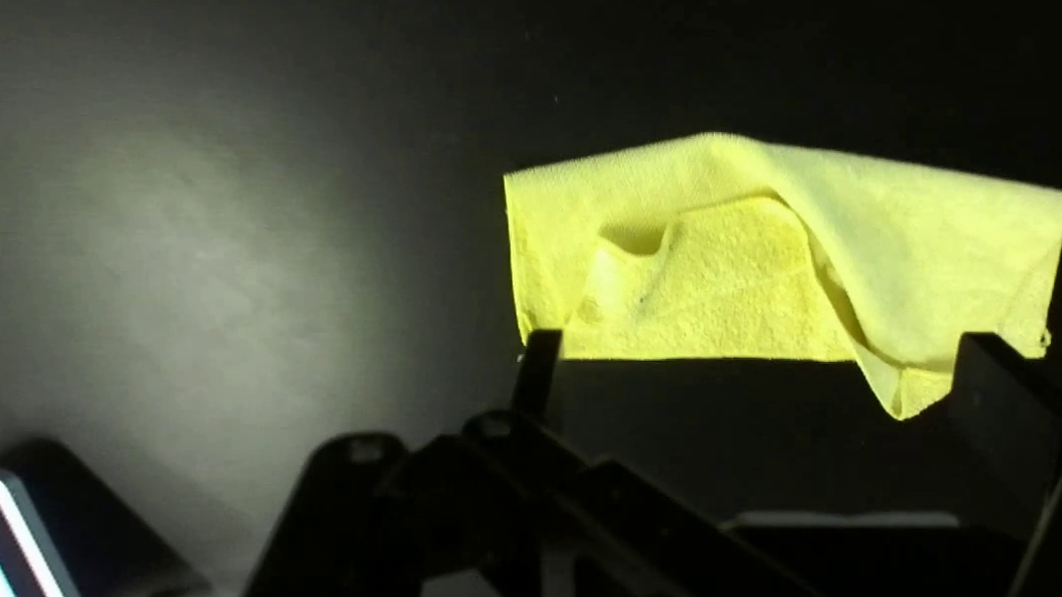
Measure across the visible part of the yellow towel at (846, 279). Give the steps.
Real span ≈ 36.1 cm
Opposite edges: (508, 218), (1045, 316)
Span in the image = √((1045 − 508)² + (316 − 218)²) = 546 px
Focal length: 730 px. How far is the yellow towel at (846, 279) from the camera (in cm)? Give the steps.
Distance from the camera = focal length × real span / span in the image = 730 × 36.1 / 546 = 48.3 cm
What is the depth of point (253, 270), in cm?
46.8
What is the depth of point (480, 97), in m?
0.44
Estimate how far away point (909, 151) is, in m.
0.46
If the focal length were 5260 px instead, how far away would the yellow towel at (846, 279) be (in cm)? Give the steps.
Distance from the camera = focal length × real span / span in the image = 5260 × 36.1 / 546 = 347.8 cm
